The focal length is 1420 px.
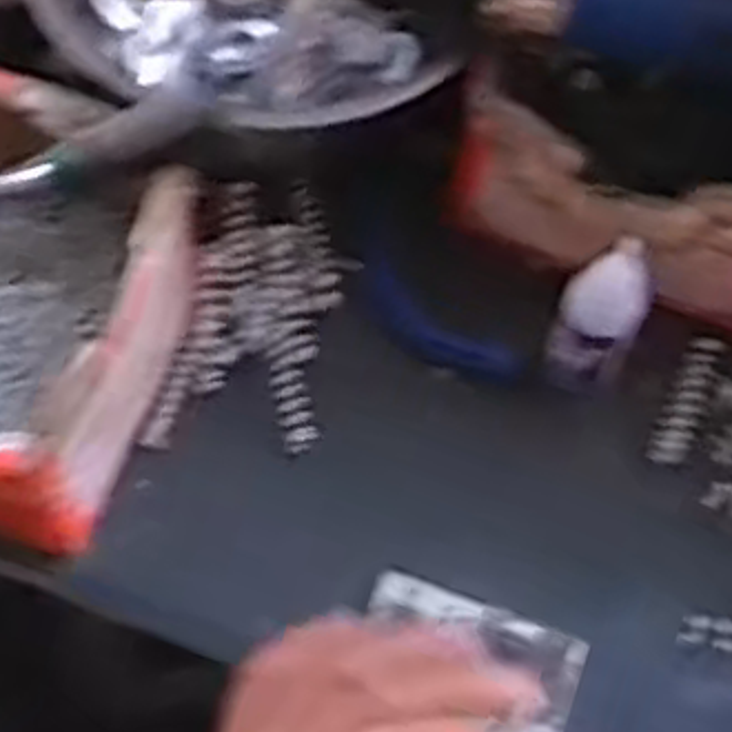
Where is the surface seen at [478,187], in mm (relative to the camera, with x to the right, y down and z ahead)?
(42, -68, 554)

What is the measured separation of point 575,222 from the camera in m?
0.545

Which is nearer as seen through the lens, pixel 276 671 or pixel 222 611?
pixel 276 671

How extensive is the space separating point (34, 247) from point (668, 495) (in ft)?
0.860

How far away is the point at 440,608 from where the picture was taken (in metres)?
0.514

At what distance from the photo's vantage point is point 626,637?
0.529m

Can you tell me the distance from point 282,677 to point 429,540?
145mm

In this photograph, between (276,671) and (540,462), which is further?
(540,462)

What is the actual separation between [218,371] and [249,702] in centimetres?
15.3

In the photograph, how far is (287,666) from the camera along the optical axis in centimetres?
43.6

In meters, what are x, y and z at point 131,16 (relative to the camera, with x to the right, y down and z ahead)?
(-0.097, -0.144, 0.590)

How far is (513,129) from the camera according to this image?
536mm

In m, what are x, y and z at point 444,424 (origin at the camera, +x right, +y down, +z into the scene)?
(0.031, 0.024, 0.575)

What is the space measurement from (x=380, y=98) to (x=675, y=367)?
156 mm

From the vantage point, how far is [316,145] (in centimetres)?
59.8

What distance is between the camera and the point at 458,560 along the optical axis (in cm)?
56.1

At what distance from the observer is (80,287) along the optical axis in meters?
0.545

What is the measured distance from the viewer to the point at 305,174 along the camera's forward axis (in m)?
0.604

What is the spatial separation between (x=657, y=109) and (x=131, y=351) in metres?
0.248

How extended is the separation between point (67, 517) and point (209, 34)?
217 mm
